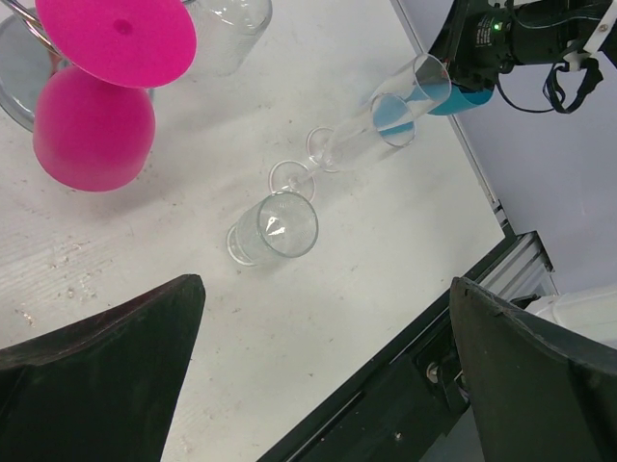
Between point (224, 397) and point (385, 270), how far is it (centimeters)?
28 cm
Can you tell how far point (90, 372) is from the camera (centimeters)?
9 cm
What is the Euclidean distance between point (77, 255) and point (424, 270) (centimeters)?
47 cm
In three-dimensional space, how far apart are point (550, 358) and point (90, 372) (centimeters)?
9 cm
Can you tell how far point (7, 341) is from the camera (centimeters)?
39 cm
